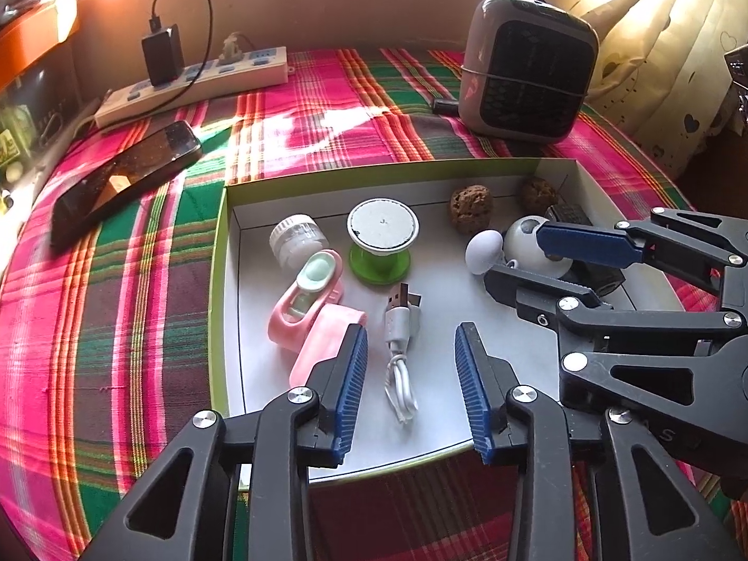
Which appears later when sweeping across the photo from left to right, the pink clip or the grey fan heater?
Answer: the grey fan heater
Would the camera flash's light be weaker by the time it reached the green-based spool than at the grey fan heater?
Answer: no
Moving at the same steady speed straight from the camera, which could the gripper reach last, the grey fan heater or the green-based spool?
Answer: the grey fan heater
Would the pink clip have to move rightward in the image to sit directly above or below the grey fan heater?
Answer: yes
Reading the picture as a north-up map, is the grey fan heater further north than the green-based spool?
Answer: yes
